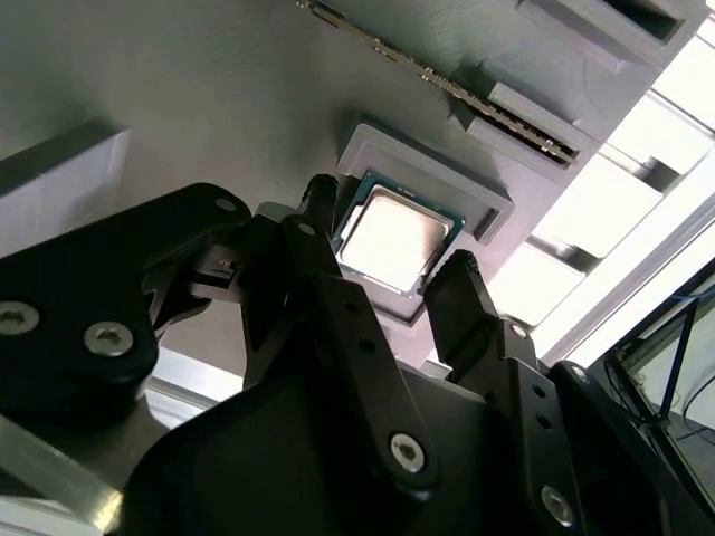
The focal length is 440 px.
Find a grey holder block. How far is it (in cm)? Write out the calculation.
Location: (391, 155)
Endpoints: (348, 143), (505, 220)
Size in the image = sqrt((505 - 348)**2 + (220 - 143)**2) = 175 px
Actual size ~ 5.7 cm
Depth = focal length * actual size / size in the image = 440 * 5.7 / 175 = 14.3 cm
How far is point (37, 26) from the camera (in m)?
0.13
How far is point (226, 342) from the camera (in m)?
0.20
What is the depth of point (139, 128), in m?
0.15
